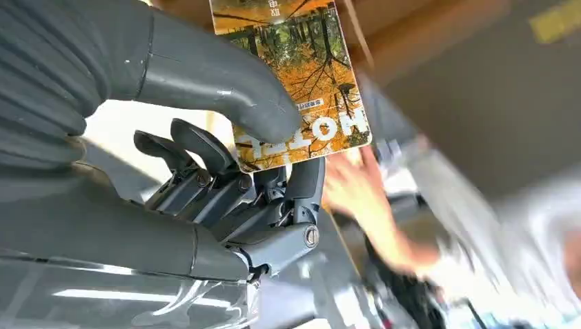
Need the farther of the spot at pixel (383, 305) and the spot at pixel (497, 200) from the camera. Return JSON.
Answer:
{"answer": "spot at pixel (383, 305)"}
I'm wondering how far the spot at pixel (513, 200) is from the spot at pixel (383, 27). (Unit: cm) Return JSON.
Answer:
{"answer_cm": 14.2}
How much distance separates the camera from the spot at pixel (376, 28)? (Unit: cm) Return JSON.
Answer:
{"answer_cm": 20.7}
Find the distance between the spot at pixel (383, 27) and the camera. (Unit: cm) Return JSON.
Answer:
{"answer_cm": 20.7}
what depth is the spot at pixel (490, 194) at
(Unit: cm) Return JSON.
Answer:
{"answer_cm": 19.5}
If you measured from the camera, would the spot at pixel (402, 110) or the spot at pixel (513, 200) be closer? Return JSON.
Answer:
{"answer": "spot at pixel (513, 200)"}
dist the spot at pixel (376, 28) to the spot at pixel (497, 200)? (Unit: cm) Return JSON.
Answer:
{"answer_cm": 14.0}
